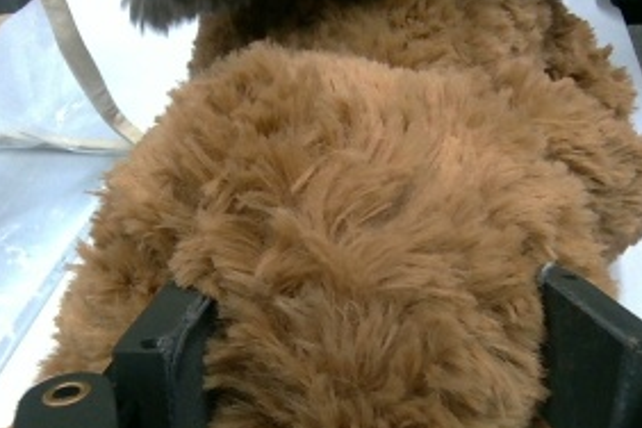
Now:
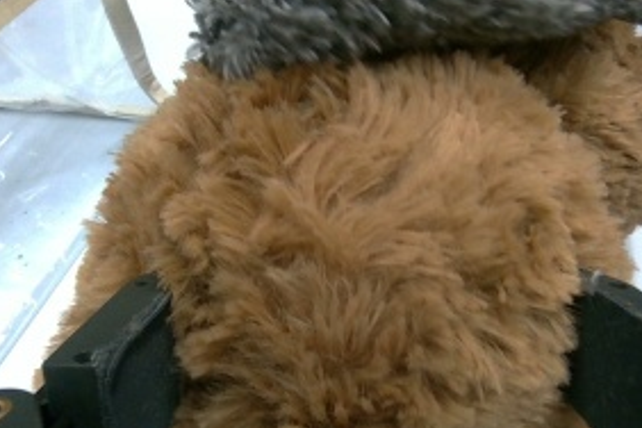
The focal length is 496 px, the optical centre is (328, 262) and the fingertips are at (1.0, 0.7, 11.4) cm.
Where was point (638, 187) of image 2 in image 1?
[609, 212]
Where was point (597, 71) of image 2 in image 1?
[559, 98]
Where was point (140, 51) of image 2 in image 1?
[100, 85]
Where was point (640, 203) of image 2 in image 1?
[614, 229]
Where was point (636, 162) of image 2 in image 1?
[603, 186]
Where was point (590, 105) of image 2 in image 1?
[552, 132]
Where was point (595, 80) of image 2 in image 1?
[557, 107]
